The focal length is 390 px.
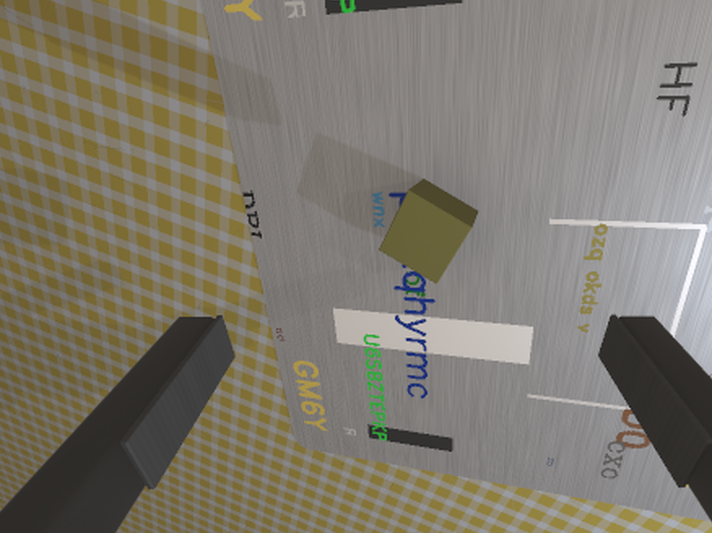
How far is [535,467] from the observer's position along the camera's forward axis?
0.234m

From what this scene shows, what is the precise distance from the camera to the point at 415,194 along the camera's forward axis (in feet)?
0.557

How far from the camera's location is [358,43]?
18.9cm

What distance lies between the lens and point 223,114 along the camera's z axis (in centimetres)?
23.0

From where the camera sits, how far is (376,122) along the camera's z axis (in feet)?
0.649

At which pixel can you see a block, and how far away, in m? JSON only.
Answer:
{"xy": [428, 229], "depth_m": 0.173}

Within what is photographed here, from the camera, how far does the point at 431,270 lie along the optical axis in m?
0.179

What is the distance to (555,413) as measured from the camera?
215mm

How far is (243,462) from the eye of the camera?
0.346 meters
